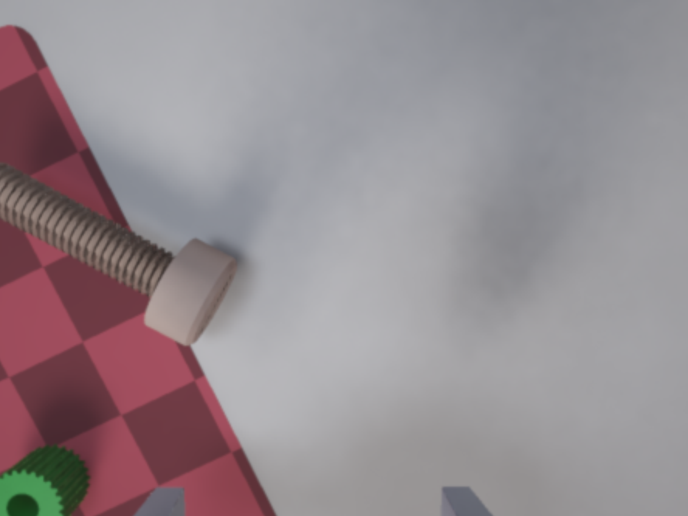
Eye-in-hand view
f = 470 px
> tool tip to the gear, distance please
About 11.1 cm
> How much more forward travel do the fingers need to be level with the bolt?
About 2.4 cm
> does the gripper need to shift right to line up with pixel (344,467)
Yes
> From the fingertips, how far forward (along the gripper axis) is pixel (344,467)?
About 5.6 cm
